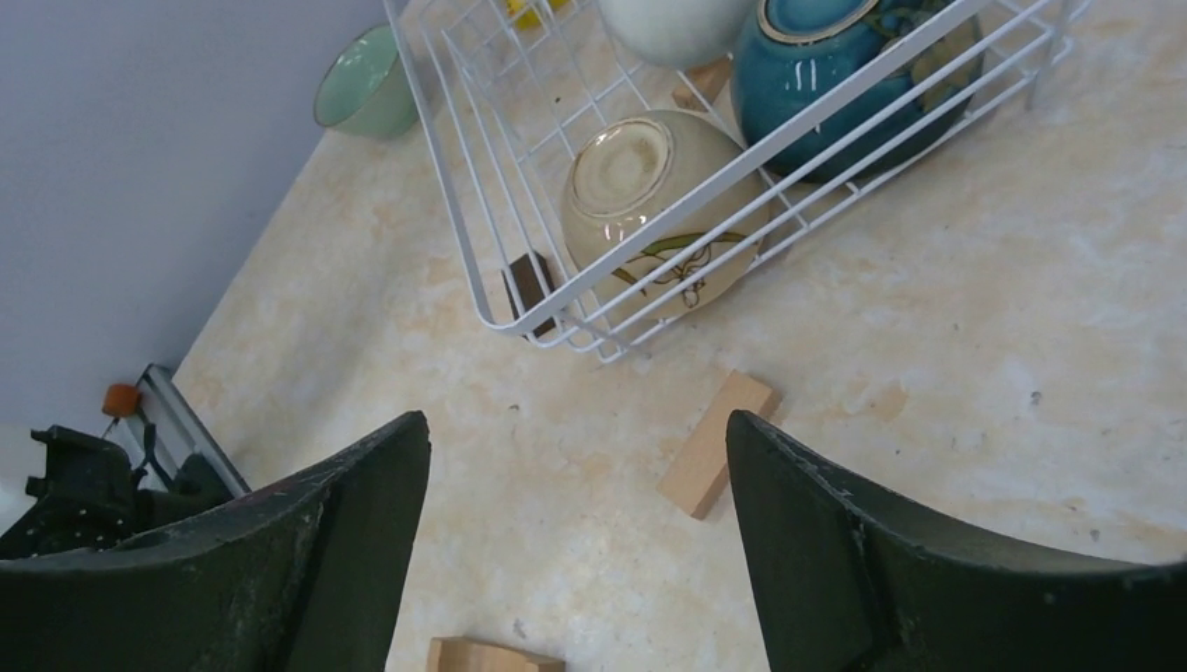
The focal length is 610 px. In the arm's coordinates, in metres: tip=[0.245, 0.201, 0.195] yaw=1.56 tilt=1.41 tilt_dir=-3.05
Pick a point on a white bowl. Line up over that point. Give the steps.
White bowl: pixel (678, 34)
Going straight down, the gripper lands at: (775, 546)
Error right in the image ≈ 0.005 m, ignoring height (the point only appears left of the landing spot because of the viewpoint)
Error up in the image ≈ 0.281 m
Image right, in the arm's axes = (cos(yaw), sin(yaw)) = (cos(1.56), sin(1.56)) = (0.011, 1.000)
Image up, in the arm's axes = (-sin(yaw), cos(yaw)) = (-1.000, 0.011)
Move = error right × image right + error up × image up = 0.005 × (0.011, 1.000) + 0.281 × (-1.000, 0.011) = (-0.281, 0.008) m
Target = tip + move = (0.245, 0.201) + (-0.281, 0.008) = (-0.036, 0.209) m
Length of the move = √((-0.281)² + 0.008²) = 0.281 m
Lined up before moving (within 0.02 m)? 0.281 ≥ 0.02, so no
